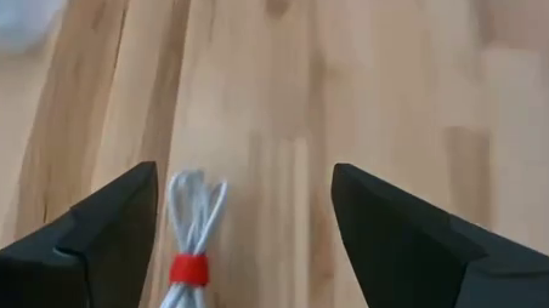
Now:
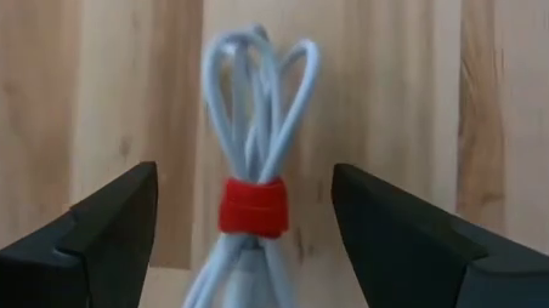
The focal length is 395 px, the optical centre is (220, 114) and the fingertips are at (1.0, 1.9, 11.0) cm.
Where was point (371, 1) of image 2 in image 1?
[261, 161]
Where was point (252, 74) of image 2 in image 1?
[193, 196]
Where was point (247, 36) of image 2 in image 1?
[193, 173]
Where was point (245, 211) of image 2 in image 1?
[185, 270]
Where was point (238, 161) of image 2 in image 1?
[183, 243]
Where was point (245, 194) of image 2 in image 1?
[185, 261]
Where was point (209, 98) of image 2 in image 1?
[169, 207]
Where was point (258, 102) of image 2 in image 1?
[195, 211]
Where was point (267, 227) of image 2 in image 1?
[197, 279]
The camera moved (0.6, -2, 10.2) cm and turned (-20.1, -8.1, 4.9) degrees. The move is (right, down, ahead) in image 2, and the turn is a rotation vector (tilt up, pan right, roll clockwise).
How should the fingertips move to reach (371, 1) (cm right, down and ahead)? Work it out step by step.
Match in image 1: (261, 161)
Lens distortion: small
Corrected for the turn = (261, 161) rotated by (20.1, 8.1, -4.9) degrees = (319, 13)
Shift in x = 319 - 371 = -52 px
Pixels from centre = 319 - 220 = 99 px
Depth = (focal length * move right - pixels from centre * move ahead) / shift = (395 * 0.6 - 99 * 10.2) / (-52) = (237 - 1009.8) / (-52) = -772.8 / (-52) = 14.9 cm
Right of the camera = (x - centre x) * depth / focal length = (371 - 220) * 14.9 / 395 = 5.7 cm
Down from the camera = (y - centre y) * depth / focal length = (1 - 114) * 14.9 / 395 = -4.3 cm
From the fingertips = (right, down, depth) - fingertips = (5.7, -4.3, 14.9) - (1.0, 1.9, 11.0) = (4.7, -6.2, 3.9) cm
Between the fingers? no
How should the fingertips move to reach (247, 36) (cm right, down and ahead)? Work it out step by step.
Match in image 1: (193, 173)
Lens distortion: small
Corrected for the turn = (193, 173) rotated by (20.1, 8.1, -4.9) degrees = (249, 32)
Shift in y = 32 - 36 = -4 px, too small to triangulate
Estimated depth ≈ 13.1 cm
Right of the camera = (x - centre x) * depth / focal length = (247 - 220) * 13.1 / 395 = 0.9 cm
Down from the camera = (y - centre y) * depth / focal length = (36 - 114) * 13.1 / 395 = -2.6 cm
From the fingertips = (right, down, depth) - fingertips = (0.9, -2.6, 13.1) - (1.0, 1.9, 11.0) = (-0.1, -4.5, 2.1) cm
Between the fingers? no
